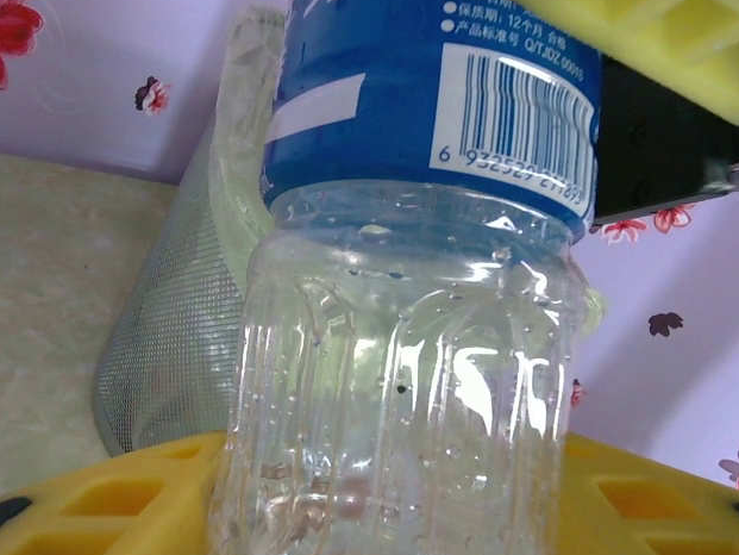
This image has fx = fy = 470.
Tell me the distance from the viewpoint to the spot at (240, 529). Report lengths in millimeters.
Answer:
68
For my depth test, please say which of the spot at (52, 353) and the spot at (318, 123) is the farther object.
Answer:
spot at (52, 353)
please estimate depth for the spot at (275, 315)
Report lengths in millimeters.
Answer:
75
